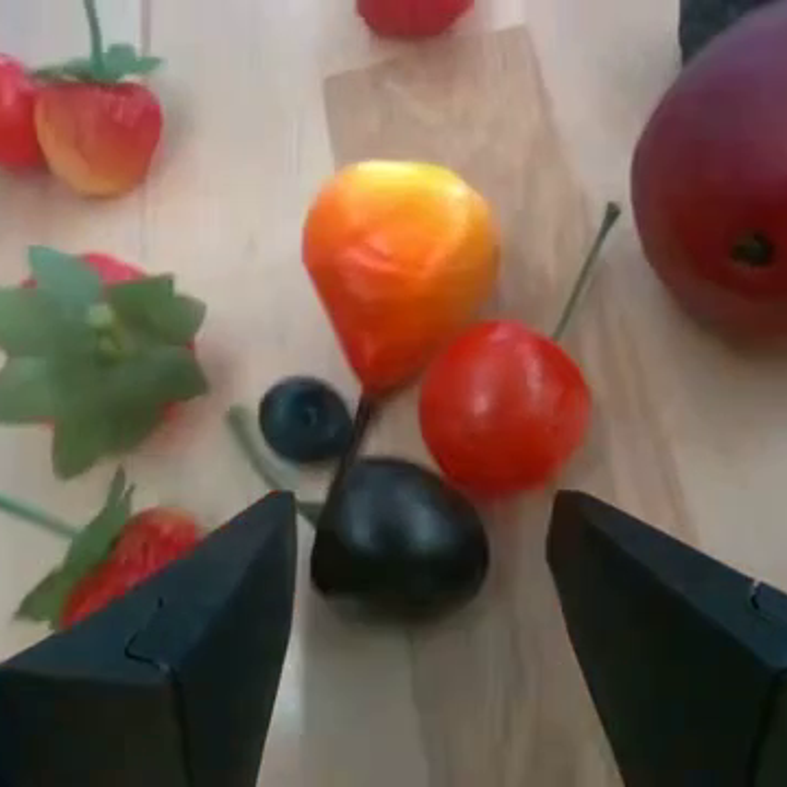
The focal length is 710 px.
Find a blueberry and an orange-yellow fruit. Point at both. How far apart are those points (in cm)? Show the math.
Blueberry: pixel (307, 416), depth ≈ 11.9 cm
Orange-yellow fruit: pixel (398, 250), depth ≈ 10.9 cm
Difference in the image plane ≈ 3.0 cm
Depth difference = 11.9 - 10.9 = 1.0 cm
Total distance = sqrt(difference in the image plane^2 + depth difference^2) = sqrt(3.0^2 + 1.0^2) = 3.2 cm
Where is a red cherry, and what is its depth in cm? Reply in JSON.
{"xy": [503, 409], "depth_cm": 10.2}
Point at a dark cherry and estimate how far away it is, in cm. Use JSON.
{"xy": [396, 536], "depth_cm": 10.1}
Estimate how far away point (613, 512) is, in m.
0.10
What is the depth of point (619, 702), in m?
0.09
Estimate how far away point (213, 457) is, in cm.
12.8
